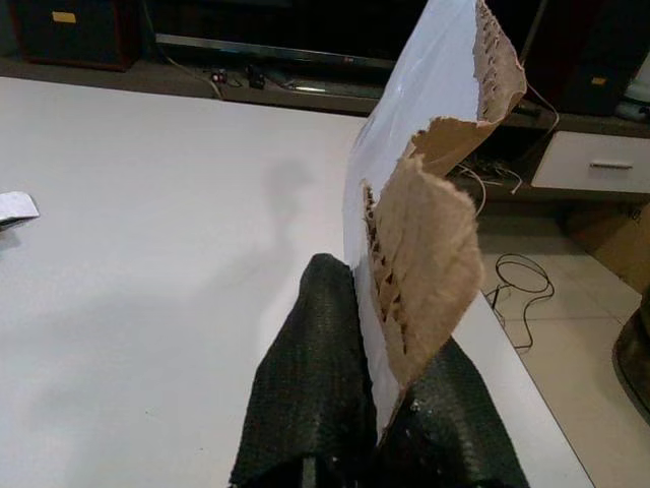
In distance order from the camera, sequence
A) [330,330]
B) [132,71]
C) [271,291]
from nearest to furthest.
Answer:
[330,330] < [271,291] < [132,71]

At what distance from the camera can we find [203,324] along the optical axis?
0.231 meters

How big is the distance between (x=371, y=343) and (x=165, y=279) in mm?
221

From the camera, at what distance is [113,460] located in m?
0.165

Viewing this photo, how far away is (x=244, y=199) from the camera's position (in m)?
0.355

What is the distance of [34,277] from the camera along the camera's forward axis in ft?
0.803

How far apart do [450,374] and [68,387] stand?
194 millimetres

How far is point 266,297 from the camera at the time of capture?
256mm

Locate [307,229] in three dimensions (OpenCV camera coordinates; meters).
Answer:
(-0.016, -0.008, 0.328)

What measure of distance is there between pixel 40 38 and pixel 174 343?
106.5 cm

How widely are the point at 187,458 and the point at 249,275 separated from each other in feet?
0.404

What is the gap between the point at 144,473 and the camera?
0.162 meters

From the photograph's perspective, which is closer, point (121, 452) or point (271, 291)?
point (121, 452)

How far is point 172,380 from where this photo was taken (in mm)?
198

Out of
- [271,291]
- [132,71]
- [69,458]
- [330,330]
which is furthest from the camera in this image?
[132,71]

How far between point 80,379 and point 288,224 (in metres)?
0.181

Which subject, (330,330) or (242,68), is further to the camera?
(242,68)

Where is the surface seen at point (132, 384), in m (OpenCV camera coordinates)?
(-0.093, 0.069, 0.194)

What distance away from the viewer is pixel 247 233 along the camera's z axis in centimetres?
31.3

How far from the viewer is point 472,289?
0.188ft

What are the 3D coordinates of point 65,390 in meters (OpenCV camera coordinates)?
(-0.120, 0.070, 0.187)

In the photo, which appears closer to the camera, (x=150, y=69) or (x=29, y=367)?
(x=29, y=367)
